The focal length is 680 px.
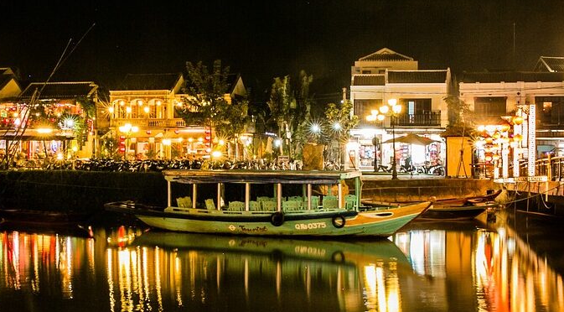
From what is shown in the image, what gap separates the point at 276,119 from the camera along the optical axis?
4172 centimetres

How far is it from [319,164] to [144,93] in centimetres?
2240

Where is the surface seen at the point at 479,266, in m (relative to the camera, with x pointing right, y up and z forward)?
(5.68, -3.17, 19.41)

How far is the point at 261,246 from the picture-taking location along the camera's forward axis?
23446mm

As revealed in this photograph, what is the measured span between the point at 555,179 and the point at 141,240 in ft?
49.2

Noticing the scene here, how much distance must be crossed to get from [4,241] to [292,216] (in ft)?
34.7

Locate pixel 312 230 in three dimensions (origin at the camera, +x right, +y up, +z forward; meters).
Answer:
(1.06, -2.58, 23.86)

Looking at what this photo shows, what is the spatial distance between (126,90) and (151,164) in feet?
42.6

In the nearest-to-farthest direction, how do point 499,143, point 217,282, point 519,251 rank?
1. point 217,282
2. point 519,251
3. point 499,143

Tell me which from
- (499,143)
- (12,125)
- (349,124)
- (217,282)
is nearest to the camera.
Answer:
(217,282)

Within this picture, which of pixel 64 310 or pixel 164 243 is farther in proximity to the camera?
pixel 164 243

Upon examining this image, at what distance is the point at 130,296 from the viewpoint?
16.3 metres

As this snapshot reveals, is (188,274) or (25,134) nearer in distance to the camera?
(188,274)

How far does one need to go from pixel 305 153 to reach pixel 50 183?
559 inches

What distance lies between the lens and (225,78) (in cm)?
4323

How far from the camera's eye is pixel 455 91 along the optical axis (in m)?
45.6

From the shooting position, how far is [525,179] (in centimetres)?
2618

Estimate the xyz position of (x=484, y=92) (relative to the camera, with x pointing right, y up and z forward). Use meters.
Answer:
(12.55, 3.91, 41.38)

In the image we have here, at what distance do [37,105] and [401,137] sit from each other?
26505mm

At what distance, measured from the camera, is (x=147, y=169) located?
3617 centimetres

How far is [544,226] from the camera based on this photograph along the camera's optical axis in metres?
28.2

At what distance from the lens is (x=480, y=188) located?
32230 millimetres

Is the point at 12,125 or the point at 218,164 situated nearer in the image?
the point at 218,164
